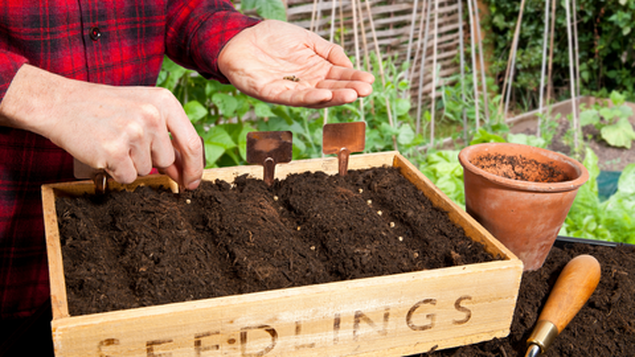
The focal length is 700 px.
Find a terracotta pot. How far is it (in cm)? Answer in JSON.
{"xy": [520, 200], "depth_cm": 74.1}
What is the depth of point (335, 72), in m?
0.849
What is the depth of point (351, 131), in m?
0.846
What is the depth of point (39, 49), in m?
0.751
